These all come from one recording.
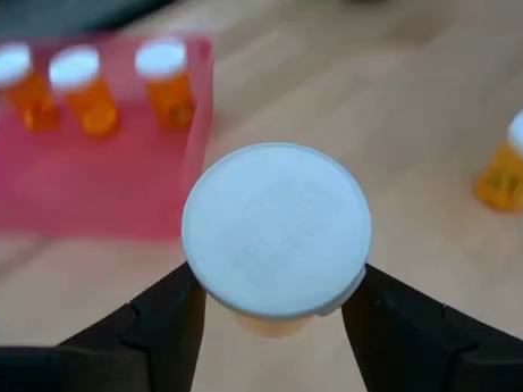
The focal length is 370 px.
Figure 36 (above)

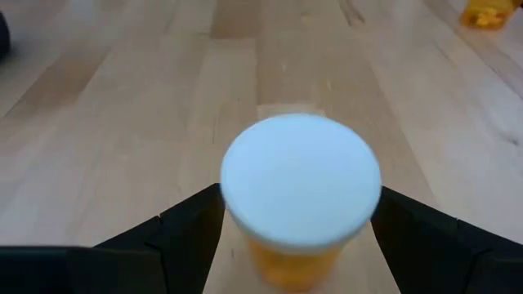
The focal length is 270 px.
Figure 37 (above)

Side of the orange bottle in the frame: right.
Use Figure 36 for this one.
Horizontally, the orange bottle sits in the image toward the left.
